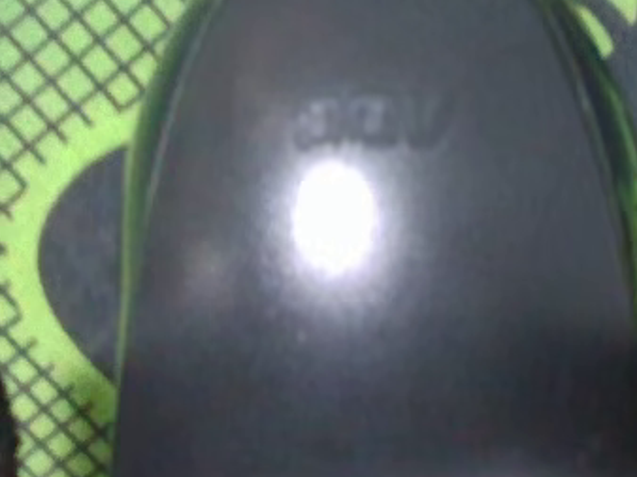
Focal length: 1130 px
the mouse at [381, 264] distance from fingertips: 28 millimetres
